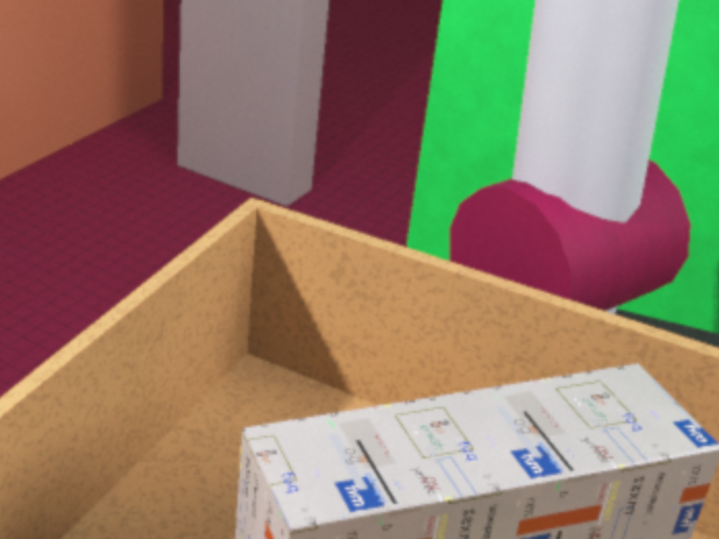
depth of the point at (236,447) 0.689 metres
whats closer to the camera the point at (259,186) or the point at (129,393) the point at (129,393)
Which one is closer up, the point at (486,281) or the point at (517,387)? the point at (517,387)
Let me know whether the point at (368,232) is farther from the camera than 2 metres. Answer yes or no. yes
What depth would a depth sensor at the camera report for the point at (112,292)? 2.378 metres
